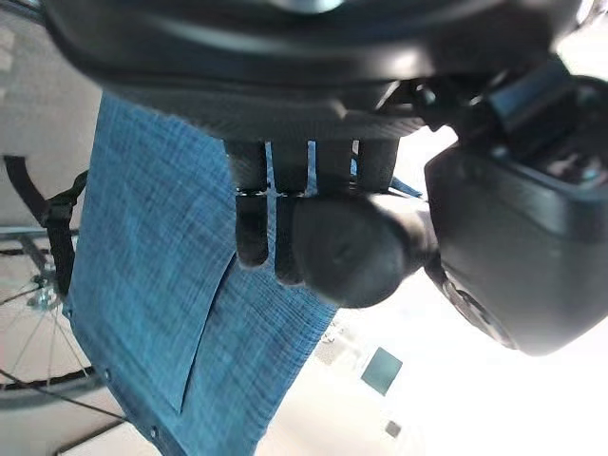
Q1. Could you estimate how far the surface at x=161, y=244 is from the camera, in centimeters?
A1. 34.2

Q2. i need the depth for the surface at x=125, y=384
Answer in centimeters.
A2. 40.4

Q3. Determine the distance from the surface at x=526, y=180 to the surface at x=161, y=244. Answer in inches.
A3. 14.4

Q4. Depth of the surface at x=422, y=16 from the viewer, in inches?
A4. 1.7

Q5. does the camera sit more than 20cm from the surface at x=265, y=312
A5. yes

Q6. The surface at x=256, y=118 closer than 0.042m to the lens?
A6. no

